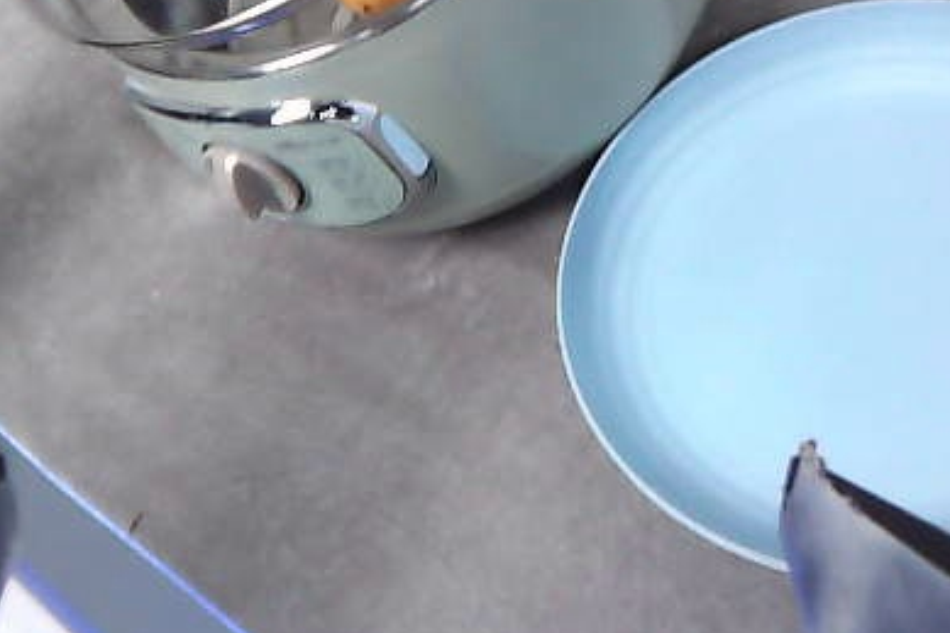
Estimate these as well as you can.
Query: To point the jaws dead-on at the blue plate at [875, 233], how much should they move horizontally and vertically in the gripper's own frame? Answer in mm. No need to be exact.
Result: 162 right; 51 down
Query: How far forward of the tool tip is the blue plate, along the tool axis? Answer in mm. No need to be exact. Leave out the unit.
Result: 240
